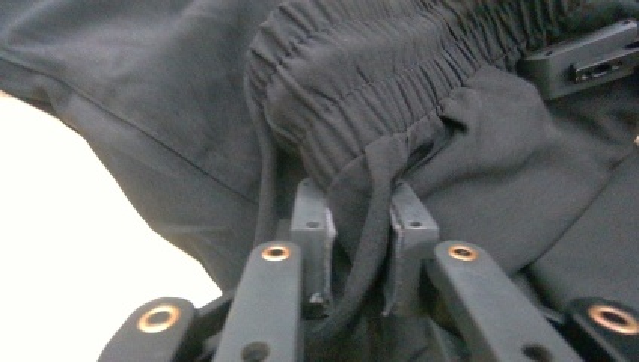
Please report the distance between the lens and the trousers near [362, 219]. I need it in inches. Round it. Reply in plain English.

4 inches, roughly.

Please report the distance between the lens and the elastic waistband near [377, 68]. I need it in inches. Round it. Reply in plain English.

4 inches, roughly.

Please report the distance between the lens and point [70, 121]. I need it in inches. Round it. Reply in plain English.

6 inches, roughly.

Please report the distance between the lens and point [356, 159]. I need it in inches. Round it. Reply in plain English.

4 inches, roughly.

